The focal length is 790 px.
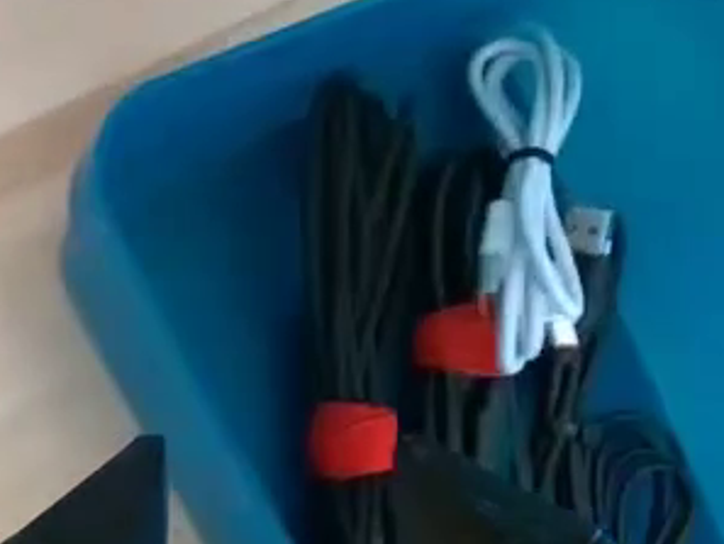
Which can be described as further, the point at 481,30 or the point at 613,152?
the point at 613,152

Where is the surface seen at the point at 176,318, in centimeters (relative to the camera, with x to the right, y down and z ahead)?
(-4.8, 1.2, 20.1)

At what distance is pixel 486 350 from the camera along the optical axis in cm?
21.0

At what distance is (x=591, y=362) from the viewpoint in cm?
24.7

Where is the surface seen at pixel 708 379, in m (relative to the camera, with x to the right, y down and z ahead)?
(0.111, 0.036, 0.281)

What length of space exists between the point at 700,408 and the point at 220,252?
175 millimetres

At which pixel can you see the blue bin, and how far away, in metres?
(171,413), 0.164 metres

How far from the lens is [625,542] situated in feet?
0.884

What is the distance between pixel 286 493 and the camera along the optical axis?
8.32 inches

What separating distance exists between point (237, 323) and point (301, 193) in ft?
0.139

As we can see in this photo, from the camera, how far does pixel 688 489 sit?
0.945 feet

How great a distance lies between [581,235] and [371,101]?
2.93 inches

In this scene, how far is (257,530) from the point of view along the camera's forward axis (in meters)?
0.155

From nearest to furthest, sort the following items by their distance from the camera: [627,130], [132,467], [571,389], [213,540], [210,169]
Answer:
[132,467], [213,540], [210,169], [571,389], [627,130]

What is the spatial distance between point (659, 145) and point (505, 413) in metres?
0.097

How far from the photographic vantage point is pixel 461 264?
0.225 meters

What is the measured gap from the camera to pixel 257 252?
0.217m

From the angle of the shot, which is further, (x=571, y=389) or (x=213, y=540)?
(x=571, y=389)
